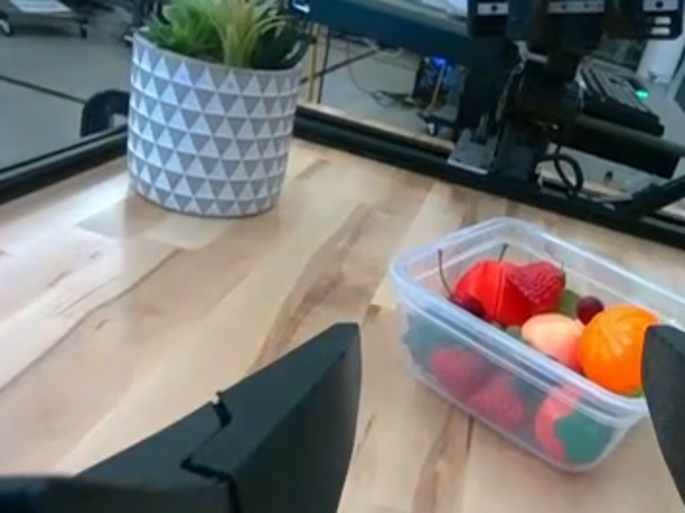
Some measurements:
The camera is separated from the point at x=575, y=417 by 27.5 centimetres.
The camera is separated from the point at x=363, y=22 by 100.6 centimetres.
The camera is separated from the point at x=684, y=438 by 8.4 centimetres.
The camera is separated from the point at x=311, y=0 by 103.2 centimetres.
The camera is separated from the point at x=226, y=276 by 37.5 centimetres.
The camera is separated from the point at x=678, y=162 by 70.8 centimetres.
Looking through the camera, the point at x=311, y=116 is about 63.5 centimetres away.
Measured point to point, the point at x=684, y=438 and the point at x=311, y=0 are 105.2 centimetres apart.
